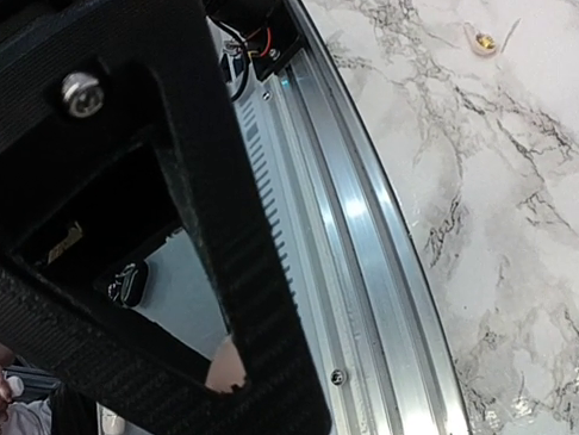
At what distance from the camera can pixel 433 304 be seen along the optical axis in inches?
8.67

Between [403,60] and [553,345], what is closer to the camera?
[553,345]

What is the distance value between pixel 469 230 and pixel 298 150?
0.17m

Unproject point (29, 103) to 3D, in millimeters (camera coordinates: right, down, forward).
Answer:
(-34, -15, 45)

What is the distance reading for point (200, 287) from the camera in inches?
15.99

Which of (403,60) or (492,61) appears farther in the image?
(403,60)

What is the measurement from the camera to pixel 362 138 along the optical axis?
29.4 cm

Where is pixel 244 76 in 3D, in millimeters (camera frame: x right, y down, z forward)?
(-48, -157, 439)

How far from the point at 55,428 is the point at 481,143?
0.99m

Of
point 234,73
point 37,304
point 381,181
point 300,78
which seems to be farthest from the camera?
point 234,73

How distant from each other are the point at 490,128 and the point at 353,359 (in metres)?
0.16

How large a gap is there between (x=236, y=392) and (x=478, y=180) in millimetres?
203

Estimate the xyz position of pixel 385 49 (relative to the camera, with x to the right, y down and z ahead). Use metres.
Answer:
(0.076, -0.129, 0.295)

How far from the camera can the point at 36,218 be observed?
0.184 ft

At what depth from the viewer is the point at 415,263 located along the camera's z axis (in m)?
0.23

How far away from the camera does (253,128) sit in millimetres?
409

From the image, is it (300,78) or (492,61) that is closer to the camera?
(492,61)

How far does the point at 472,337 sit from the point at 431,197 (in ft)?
0.28

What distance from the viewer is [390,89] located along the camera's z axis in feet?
0.93

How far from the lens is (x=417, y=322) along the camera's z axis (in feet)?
0.73

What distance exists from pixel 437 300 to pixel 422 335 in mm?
22

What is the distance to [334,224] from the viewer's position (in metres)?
0.29

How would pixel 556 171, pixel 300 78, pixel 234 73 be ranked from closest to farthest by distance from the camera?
pixel 556 171, pixel 300 78, pixel 234 73
